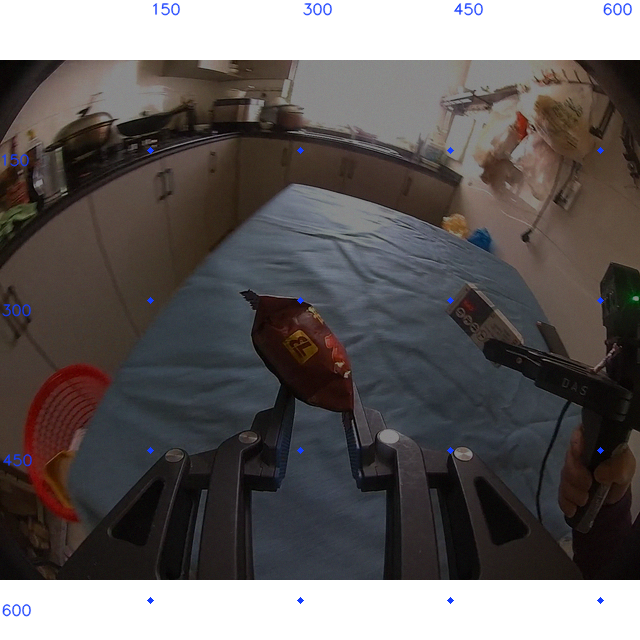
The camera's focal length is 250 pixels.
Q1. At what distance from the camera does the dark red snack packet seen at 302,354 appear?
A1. approx. 10.0 centimetres

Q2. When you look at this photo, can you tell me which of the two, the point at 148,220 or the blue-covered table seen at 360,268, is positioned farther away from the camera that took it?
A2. the point at 148,220

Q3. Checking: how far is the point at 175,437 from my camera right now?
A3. approx. 14.5 centimetres

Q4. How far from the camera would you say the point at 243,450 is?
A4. approx. 7.1 centimetres

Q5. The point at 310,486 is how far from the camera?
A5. approx. 14.6 centimetres

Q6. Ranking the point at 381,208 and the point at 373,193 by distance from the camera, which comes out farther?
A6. the point at 373,193

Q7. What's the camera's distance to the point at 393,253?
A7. approx. 39.4 centimetres

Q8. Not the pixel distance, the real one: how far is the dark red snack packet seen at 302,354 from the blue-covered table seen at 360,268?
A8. approx. 26.4 centimetres

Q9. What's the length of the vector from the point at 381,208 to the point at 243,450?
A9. approx. 61.5 centimetres

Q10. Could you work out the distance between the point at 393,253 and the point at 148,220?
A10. approx. 93.9 centimetres

